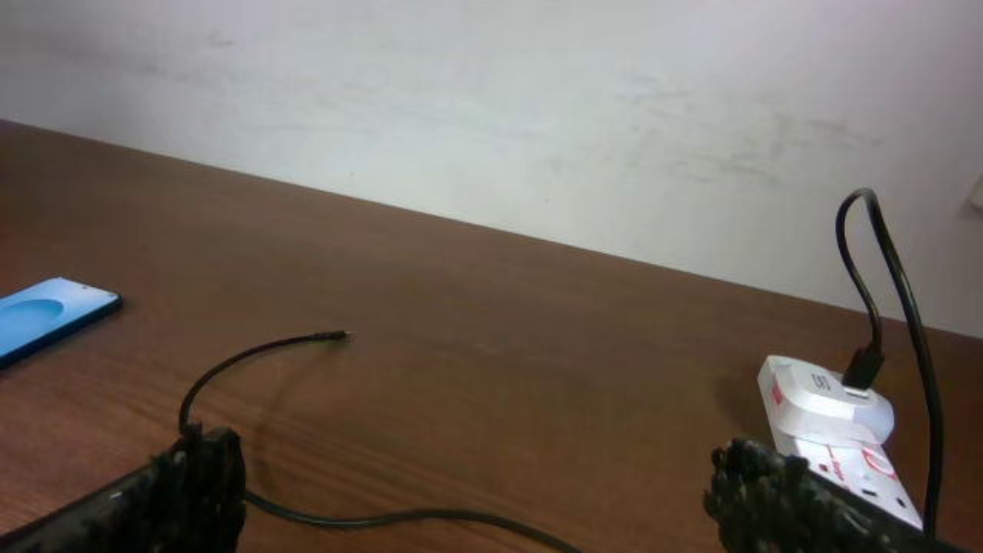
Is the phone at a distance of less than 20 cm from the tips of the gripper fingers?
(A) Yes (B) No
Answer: (B) No
